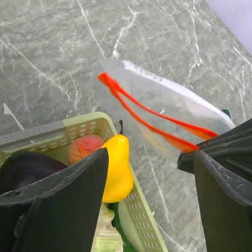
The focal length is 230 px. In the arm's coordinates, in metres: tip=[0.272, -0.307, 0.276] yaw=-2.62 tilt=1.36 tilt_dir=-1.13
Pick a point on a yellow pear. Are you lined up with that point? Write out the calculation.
Yellow pear: at (117, 168)
Going straight down, the gripper lands at: (97, 203)
Offset right in the picture ≈ 0.006 m
Offset up in the picture ≈ 0.028 m
Picture right, in the arm's axes = (cos(yaw), sin(yaw)) = (cos(-2.62), sin(-2.62)) = (-0.867, -0.498)
Picture up, in the arm's axes = (-sin(yaw), cos(yaw)) = (0.498, -0.867)
Move = offset right * picture right + offset up * picture up = 0.006 * (-0.867, -0.498) + 0.028 * (0.498, -0.867) = (0.009, -0.027) m
New position = tip + move = (0.272, -0.307) + (0.009, -0.027) = (0.281, -0.334) m
Length of the move = sqrt(0.009^2 + (-0.027)^2) = 0.028 m
Lined up (within 0.02 m)? 0.028 >= 0.02, so no
